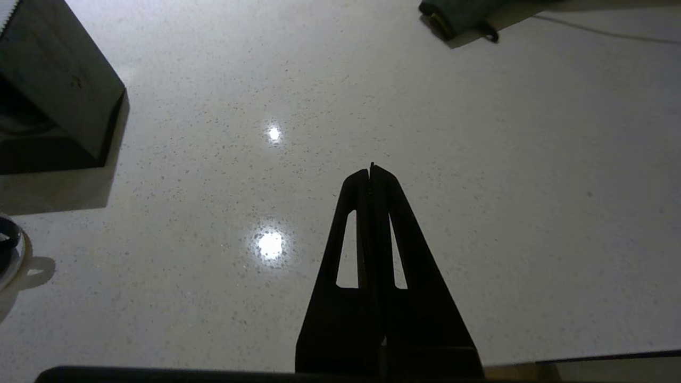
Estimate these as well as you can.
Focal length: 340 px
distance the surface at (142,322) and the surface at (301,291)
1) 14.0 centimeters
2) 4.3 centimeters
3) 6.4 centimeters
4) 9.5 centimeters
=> 1) 14.0 centimeters
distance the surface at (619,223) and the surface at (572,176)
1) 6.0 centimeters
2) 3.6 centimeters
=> 1) 6.0 centimeters
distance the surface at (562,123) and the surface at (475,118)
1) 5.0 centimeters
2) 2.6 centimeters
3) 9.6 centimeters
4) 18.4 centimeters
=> 3) 9.6 centimeters
